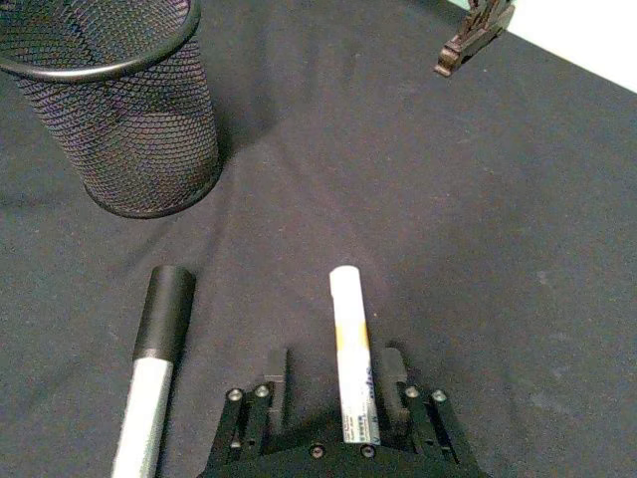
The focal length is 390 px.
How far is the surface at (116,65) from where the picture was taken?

145mm.

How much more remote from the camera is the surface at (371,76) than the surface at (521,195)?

55mm.

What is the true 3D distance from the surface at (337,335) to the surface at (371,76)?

210mm.

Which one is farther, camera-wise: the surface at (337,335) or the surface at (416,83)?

The surface at (416,83).

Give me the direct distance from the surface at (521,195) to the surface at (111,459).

260mm.

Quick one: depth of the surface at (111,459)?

161mm.

